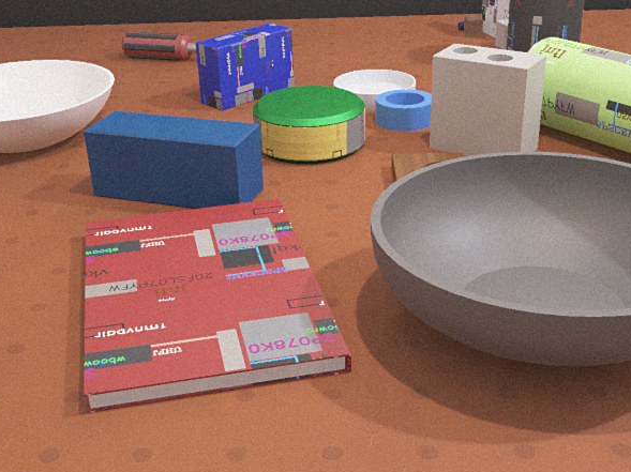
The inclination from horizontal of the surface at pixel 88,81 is 57°.
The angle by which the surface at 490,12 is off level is 90°.
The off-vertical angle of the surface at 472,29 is 0°.
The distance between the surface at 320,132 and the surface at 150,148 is 5.0 inches.
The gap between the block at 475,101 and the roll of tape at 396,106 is 0.8 inches.
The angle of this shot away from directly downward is 63°.
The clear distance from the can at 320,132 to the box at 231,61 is 2.8 inches.
